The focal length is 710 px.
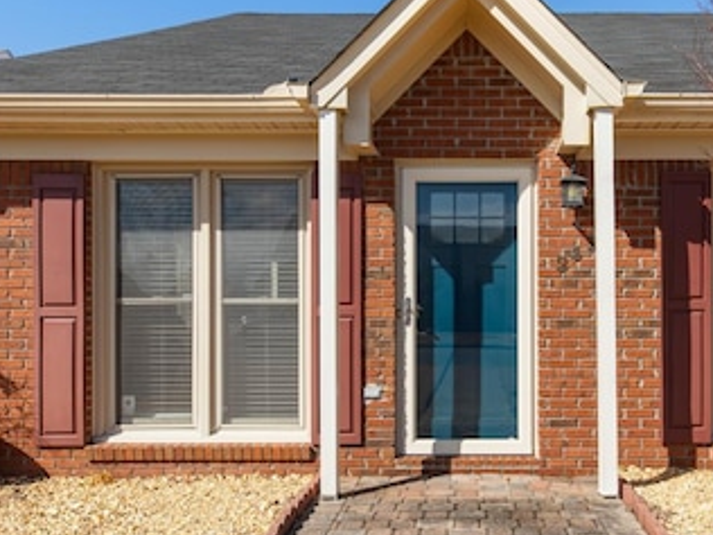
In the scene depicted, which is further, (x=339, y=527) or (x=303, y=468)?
(x=303, y=468)

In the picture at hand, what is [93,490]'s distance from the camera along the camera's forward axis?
5633 mm

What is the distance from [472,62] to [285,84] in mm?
1439

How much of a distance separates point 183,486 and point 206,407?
63 cm

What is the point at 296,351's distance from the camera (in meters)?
5.94

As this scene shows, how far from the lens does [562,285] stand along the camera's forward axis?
17.5 ft

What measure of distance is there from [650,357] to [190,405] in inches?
145

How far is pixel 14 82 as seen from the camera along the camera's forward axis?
5.98m

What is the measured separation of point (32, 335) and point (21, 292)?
347 mm

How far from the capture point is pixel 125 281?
6101 millimetres

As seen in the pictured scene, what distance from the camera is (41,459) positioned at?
6.03m

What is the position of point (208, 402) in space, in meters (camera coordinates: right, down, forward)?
(-1.14, 1.07, 5.96)

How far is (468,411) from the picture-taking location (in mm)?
5660

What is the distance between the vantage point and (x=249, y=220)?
5.93 metres

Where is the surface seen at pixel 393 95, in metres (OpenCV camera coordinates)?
(0.31, -1.33, 5.45)

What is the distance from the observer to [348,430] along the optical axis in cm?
557

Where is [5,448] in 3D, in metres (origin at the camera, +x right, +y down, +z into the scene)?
(-2.68, 1.39, 6.07)

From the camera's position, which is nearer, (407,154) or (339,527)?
(339,527)

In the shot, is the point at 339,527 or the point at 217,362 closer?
the point at 339,527

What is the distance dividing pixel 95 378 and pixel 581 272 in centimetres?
391

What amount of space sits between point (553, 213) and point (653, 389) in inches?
61.6
